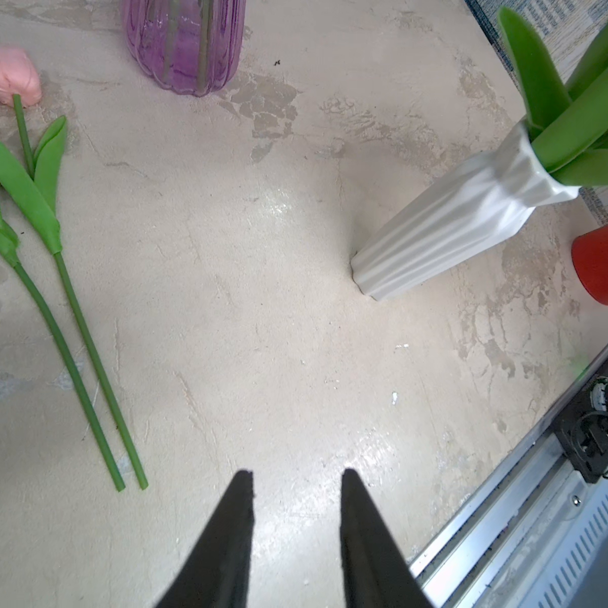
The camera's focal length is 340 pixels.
Query: Pulling the white vase toward the side edge of the photo it's closest to: right or left?
Result: right
Query: Which way should a virtual pan shift the view, left or right, so that the white vase drifts toward the edge?
Result: left
